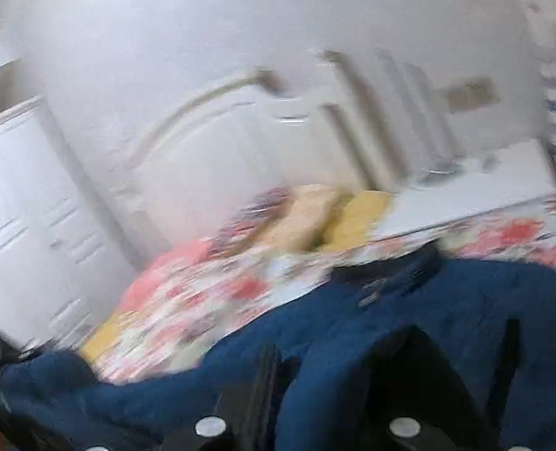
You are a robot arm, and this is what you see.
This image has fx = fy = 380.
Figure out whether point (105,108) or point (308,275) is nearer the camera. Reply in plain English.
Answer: Point (308,275) sits closer.
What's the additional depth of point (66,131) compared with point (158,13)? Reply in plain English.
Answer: About 0.78 m.
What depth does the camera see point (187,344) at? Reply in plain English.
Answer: 0.70 m, roughly.
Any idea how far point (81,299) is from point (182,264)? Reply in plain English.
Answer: About 1.10 m, straight-line.
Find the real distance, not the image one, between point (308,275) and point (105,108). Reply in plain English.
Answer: Looks like 1.77 m.
